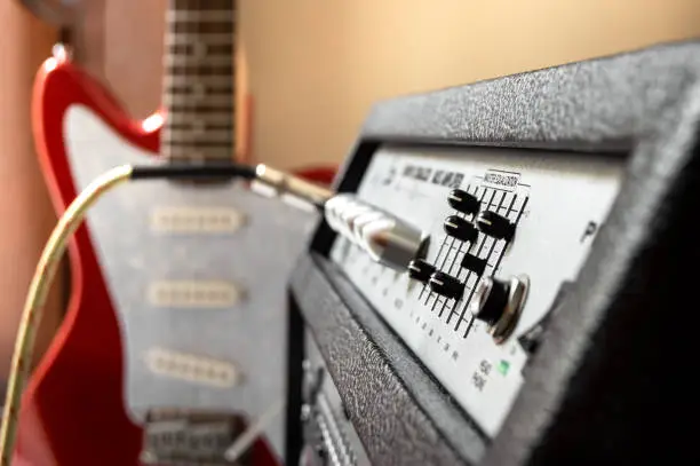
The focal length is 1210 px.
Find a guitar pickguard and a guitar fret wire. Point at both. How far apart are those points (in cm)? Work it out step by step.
Guitar pickguard: pixel (191, 281), depth ≈ 92.5 cm
Guitar fret wire: pixel (198, 38), depth ≈ 94.3 cm
Gap in the image plane ≈ 18.8 cm
Depth gap = 94.3 − 92.5 = 1.8 cm
Total distance = √(gap in the image plane² + depth gap²) = √(18.8² + 1.8²) = 18.9 cm
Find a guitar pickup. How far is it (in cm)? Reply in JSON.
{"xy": [196, 220], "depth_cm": 92.4}
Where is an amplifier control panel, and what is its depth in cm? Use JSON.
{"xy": [479, 258], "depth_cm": 52.5}
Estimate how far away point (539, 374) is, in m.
0.451
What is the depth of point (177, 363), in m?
0.923
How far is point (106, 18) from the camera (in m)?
1.116
